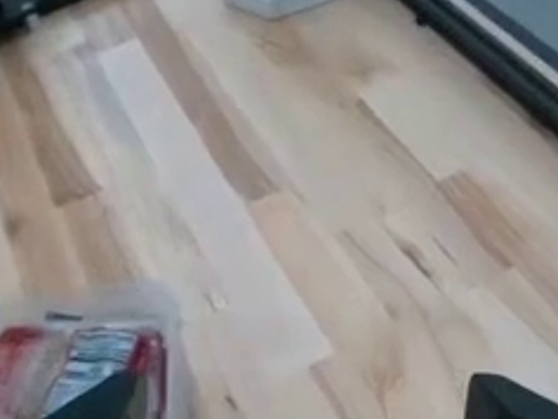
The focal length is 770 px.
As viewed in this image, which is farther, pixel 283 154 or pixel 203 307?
pixel 283 154

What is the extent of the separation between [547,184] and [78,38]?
1.566 ft

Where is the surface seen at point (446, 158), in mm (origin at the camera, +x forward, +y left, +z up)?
(584, -124, 37)

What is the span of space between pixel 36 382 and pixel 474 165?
348 mm

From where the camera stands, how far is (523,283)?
496 mm

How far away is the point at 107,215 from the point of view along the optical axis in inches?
23.43

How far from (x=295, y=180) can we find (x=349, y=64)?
0.145 meters

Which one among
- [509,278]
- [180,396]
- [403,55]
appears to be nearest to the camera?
[180,396]

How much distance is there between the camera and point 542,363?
1.492 feet

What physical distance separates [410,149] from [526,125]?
0.087 m

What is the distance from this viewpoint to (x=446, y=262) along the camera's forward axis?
517 mm

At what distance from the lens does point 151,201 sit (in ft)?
1.969

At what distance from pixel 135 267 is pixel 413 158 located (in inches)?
8.80

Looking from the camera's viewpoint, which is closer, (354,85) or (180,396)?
(180,396)

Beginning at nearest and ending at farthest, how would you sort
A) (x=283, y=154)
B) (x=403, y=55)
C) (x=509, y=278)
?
(x=509, y=278), (x=283, y=154), (x=403, y=55)

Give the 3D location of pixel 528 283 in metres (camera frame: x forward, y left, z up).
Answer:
(0.496, -0.159, -0.048)

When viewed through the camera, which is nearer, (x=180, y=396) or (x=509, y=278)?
(x=180, y=396)

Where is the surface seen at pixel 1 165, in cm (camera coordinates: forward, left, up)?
(65.8, 24.3, 3.8)

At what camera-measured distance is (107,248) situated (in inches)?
22.44

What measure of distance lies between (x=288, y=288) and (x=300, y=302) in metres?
0.016

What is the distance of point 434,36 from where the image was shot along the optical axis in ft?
2.262

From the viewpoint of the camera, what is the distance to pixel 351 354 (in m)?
0.476

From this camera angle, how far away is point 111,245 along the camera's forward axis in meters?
0.571
